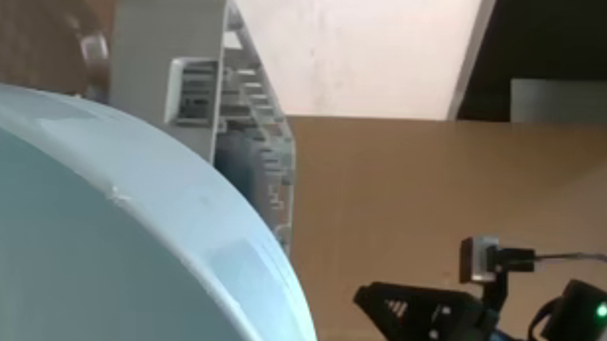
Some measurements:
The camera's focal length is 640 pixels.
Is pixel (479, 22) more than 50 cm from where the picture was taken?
Yes.
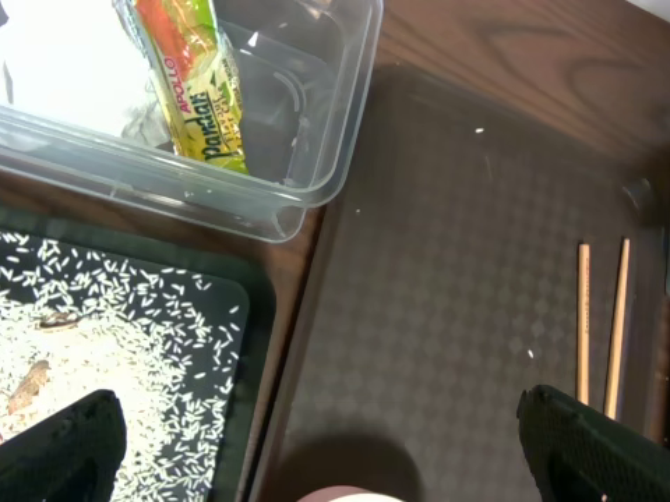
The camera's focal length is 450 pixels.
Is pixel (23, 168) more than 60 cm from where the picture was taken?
No.
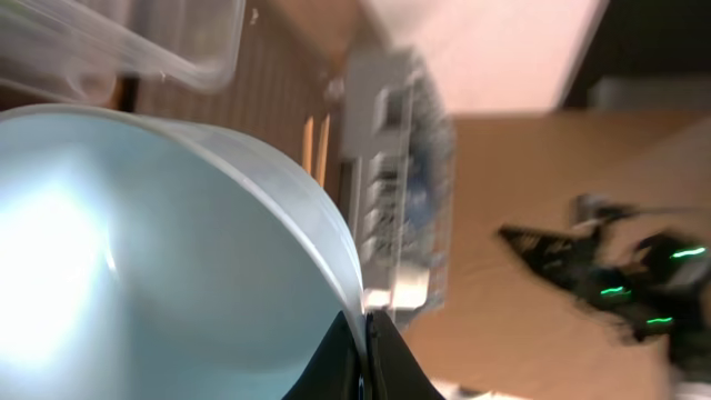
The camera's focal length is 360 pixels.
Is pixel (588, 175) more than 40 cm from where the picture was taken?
Yes.
